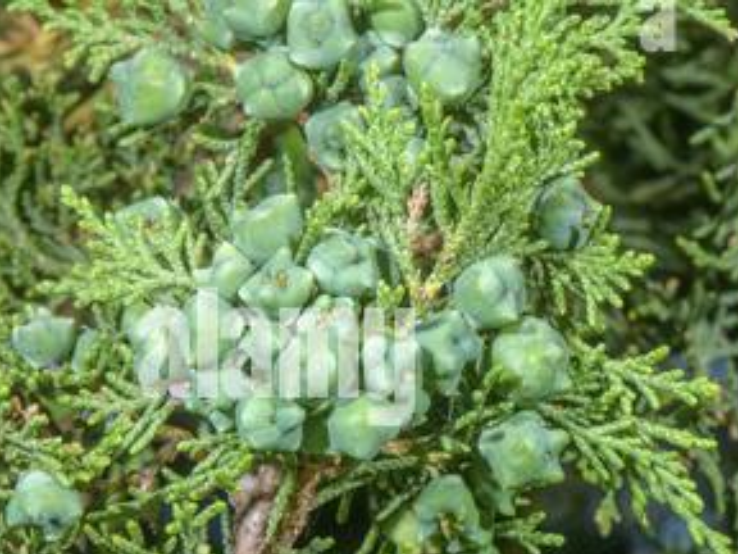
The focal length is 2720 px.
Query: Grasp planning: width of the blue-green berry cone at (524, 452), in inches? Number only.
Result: 0.4
